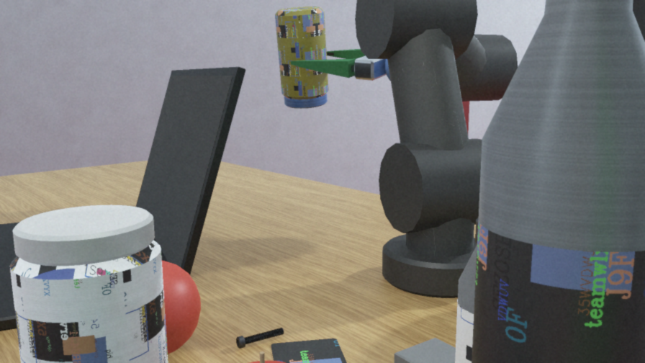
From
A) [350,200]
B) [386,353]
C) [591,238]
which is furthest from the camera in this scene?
[350,200]

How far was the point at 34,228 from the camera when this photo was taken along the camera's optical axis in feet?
0.924

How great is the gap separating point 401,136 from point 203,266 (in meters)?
0.266

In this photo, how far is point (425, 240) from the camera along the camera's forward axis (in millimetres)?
567

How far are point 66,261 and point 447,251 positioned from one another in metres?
0.384

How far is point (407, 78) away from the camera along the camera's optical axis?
1.880 ft

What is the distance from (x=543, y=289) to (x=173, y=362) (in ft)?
1.006

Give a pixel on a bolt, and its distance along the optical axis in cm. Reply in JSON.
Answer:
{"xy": [258, 337], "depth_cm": 45.7}

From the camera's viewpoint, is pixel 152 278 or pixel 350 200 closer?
pixel 152 278

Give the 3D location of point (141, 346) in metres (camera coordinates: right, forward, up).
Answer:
(-0.094, 0.293, -0.085)

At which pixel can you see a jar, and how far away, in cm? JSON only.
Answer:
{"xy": [301, 46], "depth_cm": 88.0}

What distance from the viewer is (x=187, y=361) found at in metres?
0.430

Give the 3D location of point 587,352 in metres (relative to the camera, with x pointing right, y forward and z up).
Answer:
(0.099, 0.212, -0.064)

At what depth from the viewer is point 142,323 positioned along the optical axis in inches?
11.48

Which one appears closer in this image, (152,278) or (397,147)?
(152,278)

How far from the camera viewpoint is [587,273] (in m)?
0.207

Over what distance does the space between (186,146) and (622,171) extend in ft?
1.686

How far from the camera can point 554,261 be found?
211 mm

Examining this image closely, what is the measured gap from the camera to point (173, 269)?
1.421 ft
